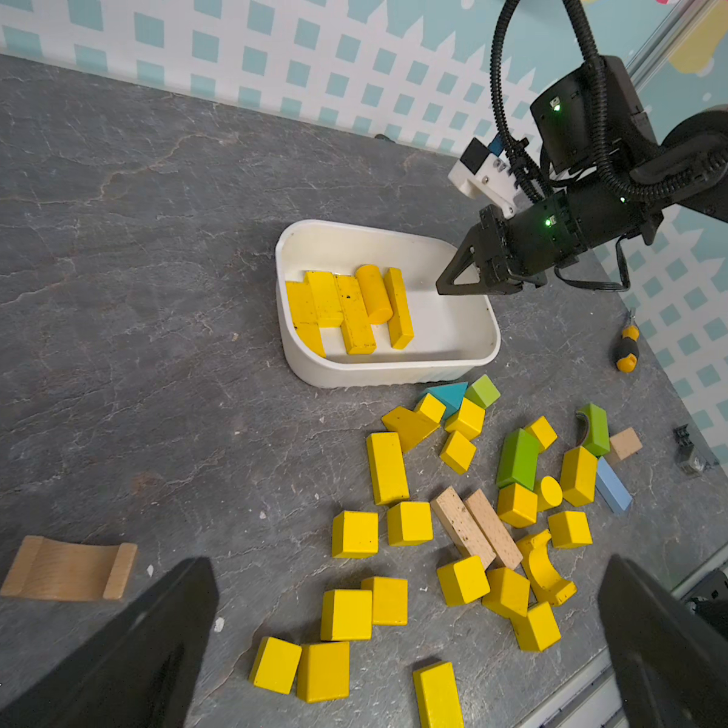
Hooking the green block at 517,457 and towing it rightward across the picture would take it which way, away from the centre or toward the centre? away from the centre
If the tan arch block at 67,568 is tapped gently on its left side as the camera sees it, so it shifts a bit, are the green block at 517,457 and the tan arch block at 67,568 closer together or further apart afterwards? closer together
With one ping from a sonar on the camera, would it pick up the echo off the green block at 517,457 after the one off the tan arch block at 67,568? yes
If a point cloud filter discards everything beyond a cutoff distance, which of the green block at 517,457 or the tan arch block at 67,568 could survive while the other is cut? the tan arch block
